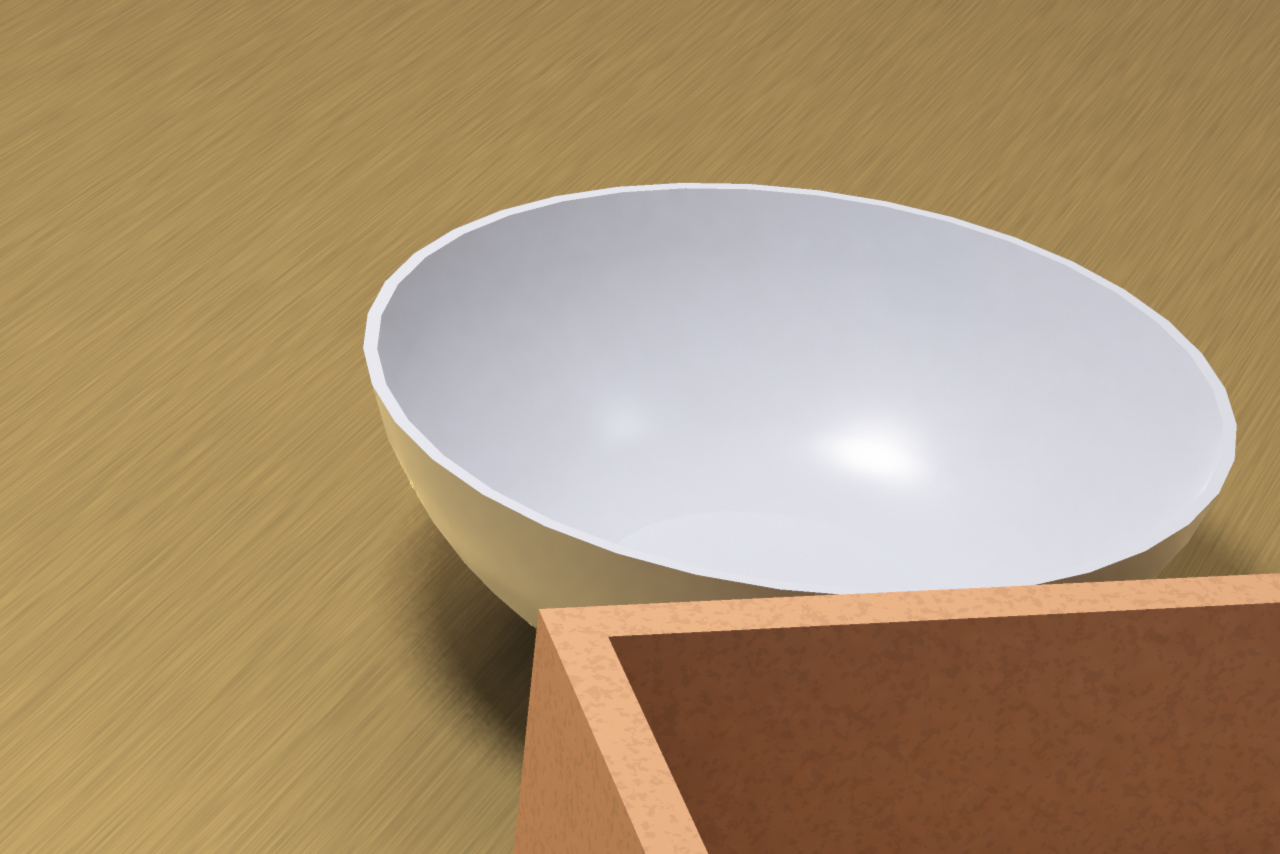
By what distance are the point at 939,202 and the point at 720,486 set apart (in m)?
0.201

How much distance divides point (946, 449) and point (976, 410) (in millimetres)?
12

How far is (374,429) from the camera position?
0.898 meters

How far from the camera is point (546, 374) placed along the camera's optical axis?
0.870 metres

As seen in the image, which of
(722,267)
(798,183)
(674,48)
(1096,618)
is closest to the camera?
(1096,618)

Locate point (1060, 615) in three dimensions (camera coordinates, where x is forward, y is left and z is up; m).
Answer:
(0.705, -0.081, -0.036)

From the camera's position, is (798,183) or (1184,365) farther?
(798,183)

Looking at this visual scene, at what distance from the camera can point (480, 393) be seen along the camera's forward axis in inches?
33.57

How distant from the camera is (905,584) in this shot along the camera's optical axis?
0.850m

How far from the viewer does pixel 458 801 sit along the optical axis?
29.95 inches

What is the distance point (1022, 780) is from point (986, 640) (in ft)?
0.116

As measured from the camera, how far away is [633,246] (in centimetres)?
88.6

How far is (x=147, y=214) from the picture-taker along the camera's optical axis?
991 millimetres

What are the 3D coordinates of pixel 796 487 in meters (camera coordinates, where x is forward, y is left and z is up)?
(0.880, -0.037, -0.014)

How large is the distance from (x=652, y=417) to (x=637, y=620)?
200 millimetres

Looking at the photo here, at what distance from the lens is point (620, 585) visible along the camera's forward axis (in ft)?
2.418

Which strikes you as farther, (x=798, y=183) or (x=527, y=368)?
(x=798, y=183)

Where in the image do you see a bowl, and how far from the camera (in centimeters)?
[784,402], 89.0 centimeters
